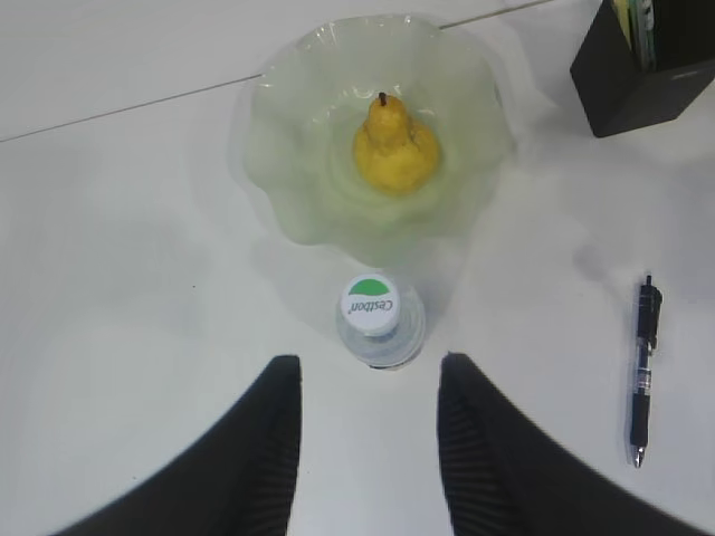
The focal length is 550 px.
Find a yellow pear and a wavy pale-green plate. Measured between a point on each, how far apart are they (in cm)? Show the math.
Yellow pear: pixel (394, 151), depth ~ 43.0 cm
Wavy pale-green plate: pixel (291, 190), depth ~ 46.4 cm
Offset across the image ~ 9.0 cm
Depth offset = 46.4 - 43.0 = 3.4 cm
Total distance = sqrt(offset across the image**2 + depth offset**2) = sqrt(9.0**2 + 3.4**2) = 9.6 cm
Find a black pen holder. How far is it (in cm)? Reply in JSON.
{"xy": [644, 83], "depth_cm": 39.7}
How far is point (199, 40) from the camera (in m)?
0.55
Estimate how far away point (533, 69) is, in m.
0.51
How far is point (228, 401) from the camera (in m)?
0.46
